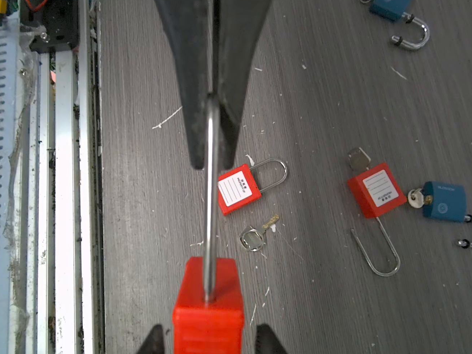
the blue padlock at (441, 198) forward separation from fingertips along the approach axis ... 16.8cm
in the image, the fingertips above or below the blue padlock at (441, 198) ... below
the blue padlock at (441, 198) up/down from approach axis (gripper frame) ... down by 3.2cm
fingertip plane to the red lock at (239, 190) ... 17.3cm
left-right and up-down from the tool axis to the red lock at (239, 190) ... right by 3.1cm and down by 2.6cm
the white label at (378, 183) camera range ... 25.9cm
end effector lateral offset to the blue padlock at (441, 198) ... right by 24.9cm
